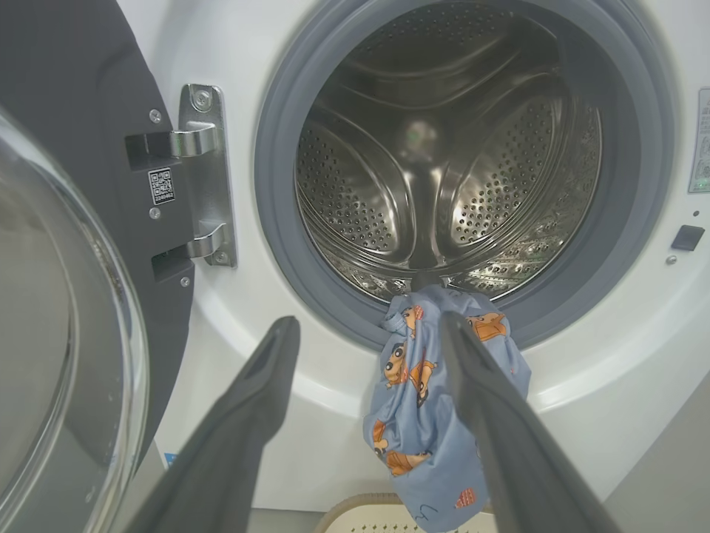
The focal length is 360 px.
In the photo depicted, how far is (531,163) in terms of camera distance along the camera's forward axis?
541 mm

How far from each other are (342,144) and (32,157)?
47.8 cm

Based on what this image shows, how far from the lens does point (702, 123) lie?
234mm

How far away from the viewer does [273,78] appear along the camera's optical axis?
0.240 m

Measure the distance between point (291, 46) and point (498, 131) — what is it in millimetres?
393

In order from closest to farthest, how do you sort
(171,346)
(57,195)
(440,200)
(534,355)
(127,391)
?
1. (57,195)
2. (127,391)
3. (171,346)
4. (534,355)
5. (440,200)

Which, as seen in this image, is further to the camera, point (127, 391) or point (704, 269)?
point (704, 269)

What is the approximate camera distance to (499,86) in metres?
0.479

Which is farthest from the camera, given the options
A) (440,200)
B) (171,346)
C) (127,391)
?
(440,200)

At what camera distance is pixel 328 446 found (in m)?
0.401

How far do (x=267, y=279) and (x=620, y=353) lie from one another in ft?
1.108

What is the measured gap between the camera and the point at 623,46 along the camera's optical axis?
8.37 inches

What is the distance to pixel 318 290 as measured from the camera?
32.0cm

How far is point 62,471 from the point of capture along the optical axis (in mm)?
191

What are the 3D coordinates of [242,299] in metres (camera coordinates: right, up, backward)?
(-0.098, -0.029, -0.327)

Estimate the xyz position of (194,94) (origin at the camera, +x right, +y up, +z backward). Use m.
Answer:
(-0.106, 0.114, -0.243)

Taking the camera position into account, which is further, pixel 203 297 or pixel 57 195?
pixel 203 297

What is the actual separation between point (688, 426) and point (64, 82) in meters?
0.989

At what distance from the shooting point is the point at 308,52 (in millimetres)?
229

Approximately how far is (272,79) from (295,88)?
0.054ft

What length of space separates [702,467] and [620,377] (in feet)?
1.588

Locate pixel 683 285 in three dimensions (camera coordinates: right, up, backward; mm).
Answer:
(291, -17, -299)

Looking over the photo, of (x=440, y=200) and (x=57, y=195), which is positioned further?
(x=440, y=200)
